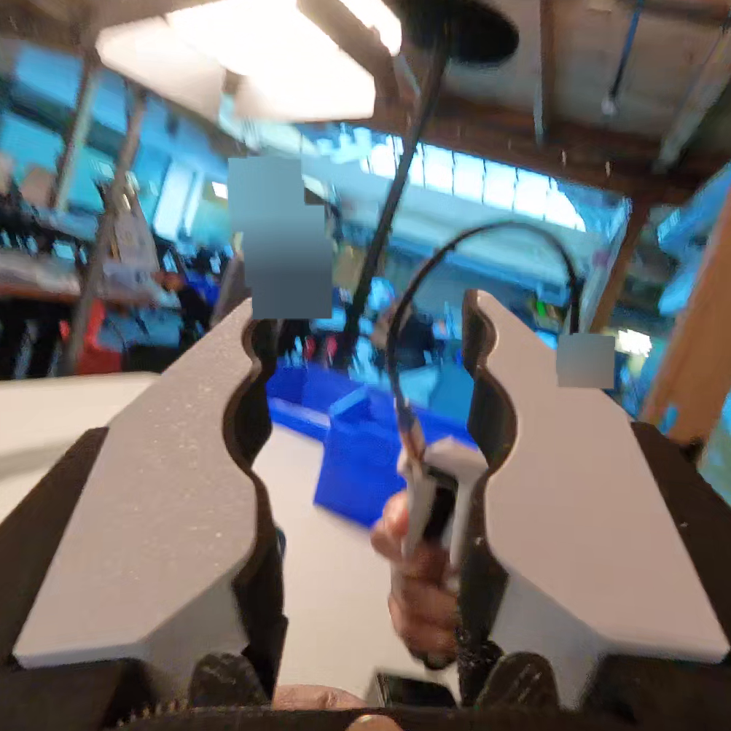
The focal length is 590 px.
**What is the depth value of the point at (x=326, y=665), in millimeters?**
It's about 374 millimeters away.

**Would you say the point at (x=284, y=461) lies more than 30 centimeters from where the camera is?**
yes

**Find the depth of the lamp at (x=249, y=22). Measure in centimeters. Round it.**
Its depth is about 56 centimeters.

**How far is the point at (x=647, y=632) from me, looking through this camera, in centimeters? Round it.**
Looks like 6 centimeters.

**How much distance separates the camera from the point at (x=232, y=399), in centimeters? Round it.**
About 10 centimeters.

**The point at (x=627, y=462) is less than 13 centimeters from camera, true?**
yes

